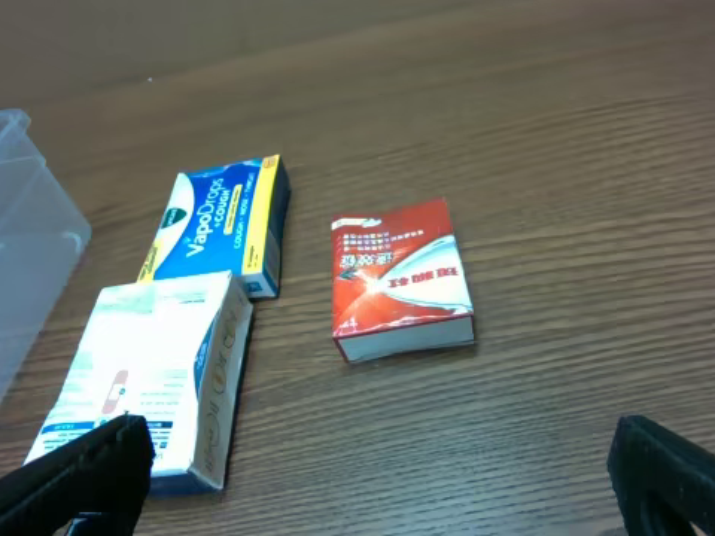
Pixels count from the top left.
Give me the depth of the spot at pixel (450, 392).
The image puts the spot at pixel (450, 392) at a depth of 23.6 cm.
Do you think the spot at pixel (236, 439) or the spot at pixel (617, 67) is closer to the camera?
The spot at pixel (236, 439) and the spot at pixel (617, 67) differ in depth, and the closer of them is the spot at pixel (236, 439).
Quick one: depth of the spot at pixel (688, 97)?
Along the camera's viewing axis, the spot at pixel (688, 97) is 35.2 cm out.
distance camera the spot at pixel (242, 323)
In camera coordinates, the spot at pixel (242, 323) has a depth of 27.4 cm.
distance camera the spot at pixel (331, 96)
The spot at pixel (331, 96) sits 46.1 cm from the camera.
